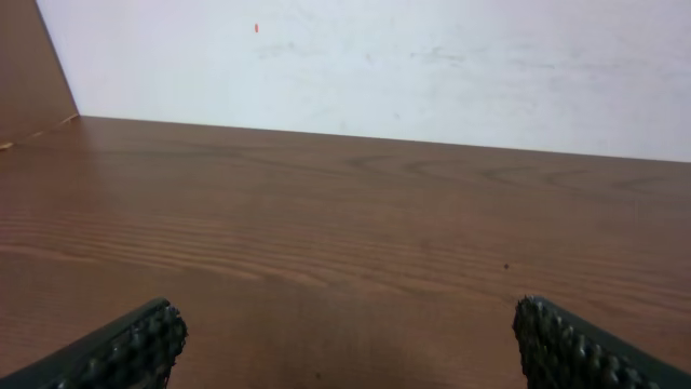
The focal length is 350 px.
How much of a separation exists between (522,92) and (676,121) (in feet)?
0.841

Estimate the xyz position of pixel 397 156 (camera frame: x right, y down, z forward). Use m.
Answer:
(0.077, -0.061, 0.553)

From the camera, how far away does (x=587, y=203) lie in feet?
1.509

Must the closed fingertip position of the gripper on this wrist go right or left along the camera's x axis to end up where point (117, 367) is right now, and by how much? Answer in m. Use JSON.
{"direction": "left", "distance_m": 0.047}

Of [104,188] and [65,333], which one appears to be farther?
[104,188]

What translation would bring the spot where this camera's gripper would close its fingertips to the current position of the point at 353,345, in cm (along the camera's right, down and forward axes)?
(0.5, 8.2, 17.4)

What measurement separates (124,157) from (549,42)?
649mm

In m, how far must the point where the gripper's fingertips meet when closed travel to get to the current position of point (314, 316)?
0.209

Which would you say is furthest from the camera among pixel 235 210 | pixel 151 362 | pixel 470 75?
pixel 470 75

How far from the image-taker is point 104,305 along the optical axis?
0.947 ft

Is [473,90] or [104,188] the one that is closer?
[104,188]

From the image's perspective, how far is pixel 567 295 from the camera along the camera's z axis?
32.2cm

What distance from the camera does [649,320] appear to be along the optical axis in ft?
0.991

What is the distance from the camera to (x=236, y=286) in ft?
1.028

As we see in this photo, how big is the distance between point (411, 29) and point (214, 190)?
36.6cm

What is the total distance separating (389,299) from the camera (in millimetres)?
310

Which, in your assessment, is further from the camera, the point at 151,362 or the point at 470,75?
the point at 470,75

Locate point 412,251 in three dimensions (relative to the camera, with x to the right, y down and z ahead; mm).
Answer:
(67, 59, 366)

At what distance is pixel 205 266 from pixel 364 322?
160mm

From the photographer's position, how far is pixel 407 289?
12.62 inches

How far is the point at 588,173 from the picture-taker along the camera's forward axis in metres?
0.536

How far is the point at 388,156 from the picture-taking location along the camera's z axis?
0.551 meters

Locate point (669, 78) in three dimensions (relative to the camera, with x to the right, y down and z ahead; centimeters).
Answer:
(48.7, -17.7, 52.7)

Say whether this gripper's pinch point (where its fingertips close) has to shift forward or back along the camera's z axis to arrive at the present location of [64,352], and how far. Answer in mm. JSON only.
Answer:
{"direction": "back", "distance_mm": 31}

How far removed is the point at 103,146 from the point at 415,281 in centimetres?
51.5

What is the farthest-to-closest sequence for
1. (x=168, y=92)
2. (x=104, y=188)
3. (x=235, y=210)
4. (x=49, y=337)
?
(x=168, y=92) → (x=104, y=188) → (x=235, y=210) → (x=49, y=337)

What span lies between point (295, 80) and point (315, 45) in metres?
0.065
